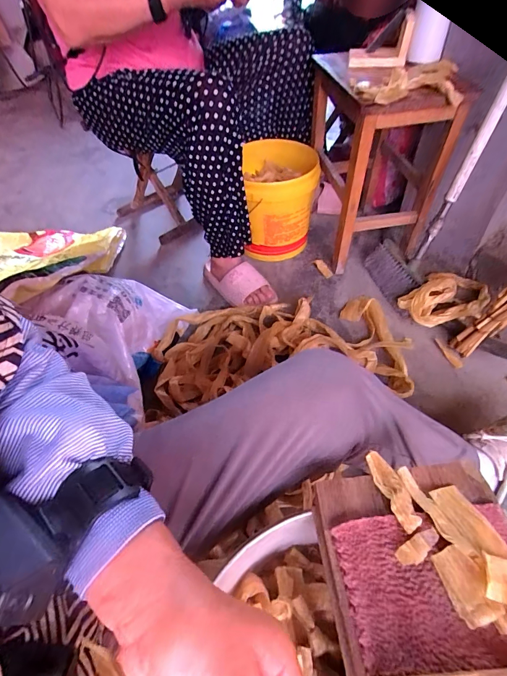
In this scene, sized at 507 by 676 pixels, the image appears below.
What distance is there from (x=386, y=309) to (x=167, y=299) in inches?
21.29

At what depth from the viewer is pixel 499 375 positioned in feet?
2.43

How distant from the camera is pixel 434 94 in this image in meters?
0.64

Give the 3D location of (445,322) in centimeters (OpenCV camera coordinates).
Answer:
(43.9, -3.5, 80.2)

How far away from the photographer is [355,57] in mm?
786

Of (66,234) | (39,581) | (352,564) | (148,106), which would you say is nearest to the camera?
(39,581)

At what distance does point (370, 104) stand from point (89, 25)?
0.52 meters

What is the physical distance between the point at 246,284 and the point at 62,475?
71.4 cm

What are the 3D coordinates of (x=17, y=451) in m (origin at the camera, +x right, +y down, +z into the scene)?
(-0.150, 0.072, 0.223)

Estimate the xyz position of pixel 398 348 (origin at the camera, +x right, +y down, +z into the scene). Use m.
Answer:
(0.319, 0.024, 0.770)

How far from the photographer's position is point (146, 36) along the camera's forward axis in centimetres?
68.4

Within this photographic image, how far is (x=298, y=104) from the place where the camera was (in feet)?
3.08

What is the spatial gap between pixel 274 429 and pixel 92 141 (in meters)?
1.62

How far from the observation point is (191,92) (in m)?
0.64

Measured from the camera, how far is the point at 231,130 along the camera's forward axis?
2.211 ft

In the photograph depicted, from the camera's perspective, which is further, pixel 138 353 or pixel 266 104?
pixel 266 104

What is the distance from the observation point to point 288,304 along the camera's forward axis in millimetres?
880

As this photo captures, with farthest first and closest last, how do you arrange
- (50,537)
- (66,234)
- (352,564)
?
(66,234) → (352,564) → (50,537)

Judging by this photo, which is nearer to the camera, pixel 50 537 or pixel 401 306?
pixel 50 537

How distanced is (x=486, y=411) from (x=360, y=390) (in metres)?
0.50

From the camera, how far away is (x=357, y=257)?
101.4cm

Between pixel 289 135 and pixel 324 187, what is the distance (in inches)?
7.86
